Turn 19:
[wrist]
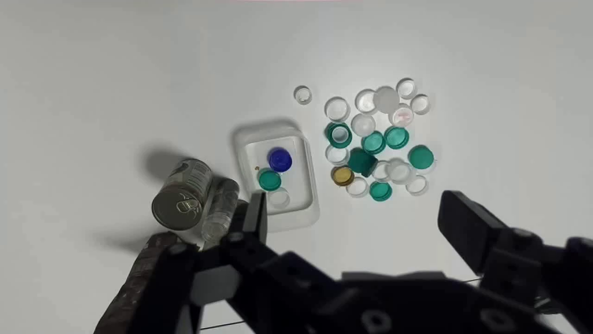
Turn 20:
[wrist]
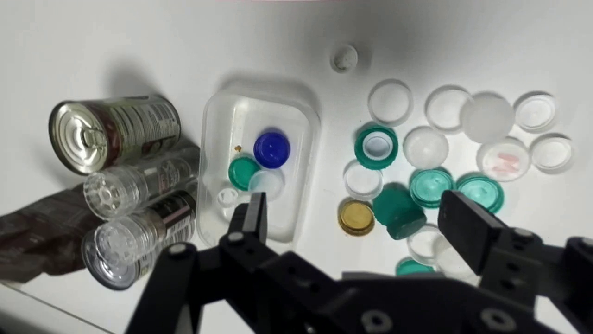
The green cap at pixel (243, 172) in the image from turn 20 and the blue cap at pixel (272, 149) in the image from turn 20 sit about 5 centimetres from each other.
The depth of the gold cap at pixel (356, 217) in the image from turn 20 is 34 centimetres.
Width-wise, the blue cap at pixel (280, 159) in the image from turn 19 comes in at 4 centimetres.
